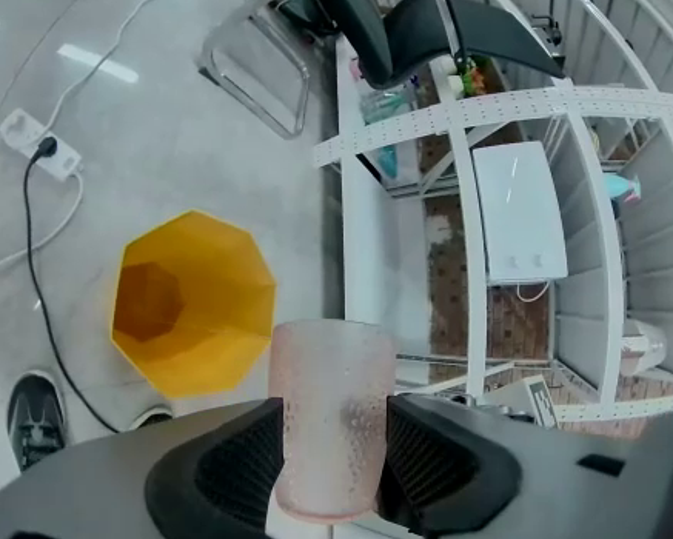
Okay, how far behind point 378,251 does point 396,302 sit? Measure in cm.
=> The distance from the camera to point 396,302 minus the distance to point 378,251 comes out to 19.0 cm.
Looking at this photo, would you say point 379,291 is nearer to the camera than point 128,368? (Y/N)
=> N.
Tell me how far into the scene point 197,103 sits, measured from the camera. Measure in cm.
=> Point 197,103 has a depth from the camera of 52.0 cm.
